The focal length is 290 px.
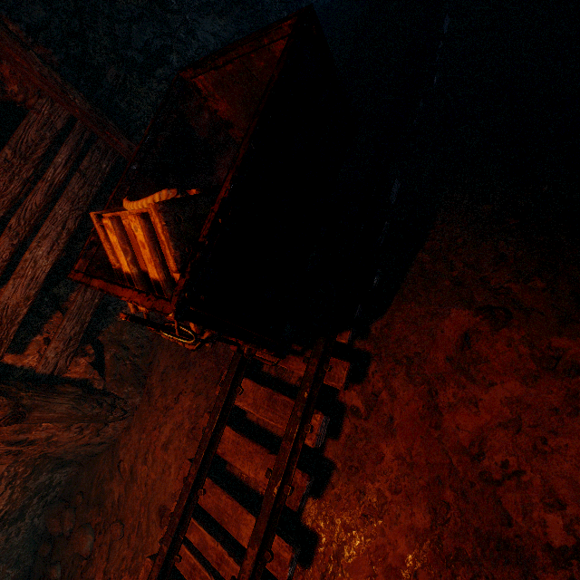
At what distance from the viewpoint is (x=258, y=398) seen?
92.8 inches

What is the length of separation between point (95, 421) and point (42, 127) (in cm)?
291

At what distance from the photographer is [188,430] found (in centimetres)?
292

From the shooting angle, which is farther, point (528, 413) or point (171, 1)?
point (171, 1)

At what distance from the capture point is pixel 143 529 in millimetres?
2725

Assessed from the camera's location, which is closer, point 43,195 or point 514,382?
point 514,382

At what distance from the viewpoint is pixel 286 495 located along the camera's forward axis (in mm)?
1904

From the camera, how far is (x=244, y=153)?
1.12 meters

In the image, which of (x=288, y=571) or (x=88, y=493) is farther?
(x=88, y=493)

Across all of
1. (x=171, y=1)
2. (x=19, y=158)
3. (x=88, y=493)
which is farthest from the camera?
(x=171, y=1)

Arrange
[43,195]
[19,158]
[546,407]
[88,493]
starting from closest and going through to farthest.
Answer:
[546,407] → [19,158] → [43,195] → [88,493]

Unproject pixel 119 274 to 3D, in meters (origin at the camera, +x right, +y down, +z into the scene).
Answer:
(-0.91, -0.08, 1.54)

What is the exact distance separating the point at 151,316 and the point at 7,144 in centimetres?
222

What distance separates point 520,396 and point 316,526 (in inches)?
63.4

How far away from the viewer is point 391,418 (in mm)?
2113

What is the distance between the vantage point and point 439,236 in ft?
7.61

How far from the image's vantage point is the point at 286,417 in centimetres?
218

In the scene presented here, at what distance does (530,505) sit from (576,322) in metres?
1.06

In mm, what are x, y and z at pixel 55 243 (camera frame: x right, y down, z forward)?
(-2263, -451, 2801)

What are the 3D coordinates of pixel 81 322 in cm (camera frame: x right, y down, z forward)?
(-221, 34, 307)

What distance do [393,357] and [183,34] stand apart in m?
4.83

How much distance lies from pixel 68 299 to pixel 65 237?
774 mm

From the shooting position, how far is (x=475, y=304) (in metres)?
1.96
